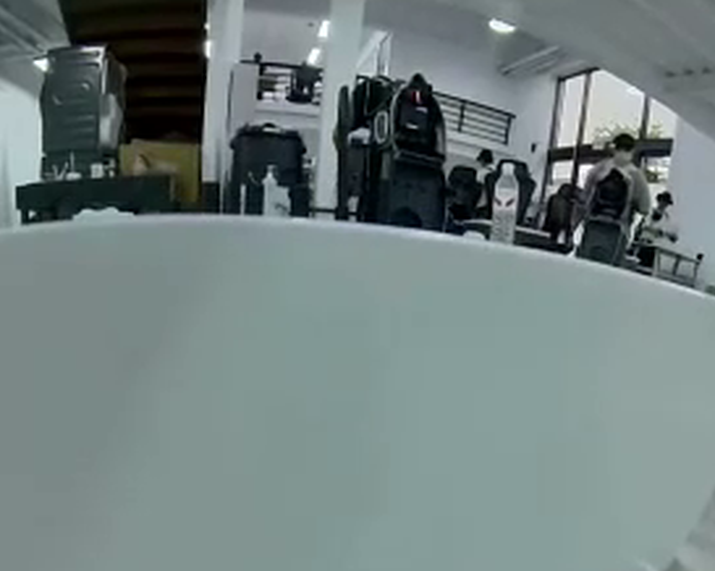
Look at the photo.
> What's the camera depth reading for the spot at pixel (147,124) (inches)?
146.1 in
> Quick one: the spot at pixel (239,464) nearer the lens than the spot at pixel (218,200)? Return a boolean.
true
> nearer the camera? the spot at pixel (514,341) or the spot at pixel (100,106)
the spot at pixel (514,341)
> Ranking the spot at pixel (294,517) and the spot at pixel (642,383) by distance from the camera, which comes out farther?
the spot at pixel (642,383)
> Could you tell me how far apart the spot at pixel (147,124) and the spot at pixel (218,200) really are (inches)?
52.4 in
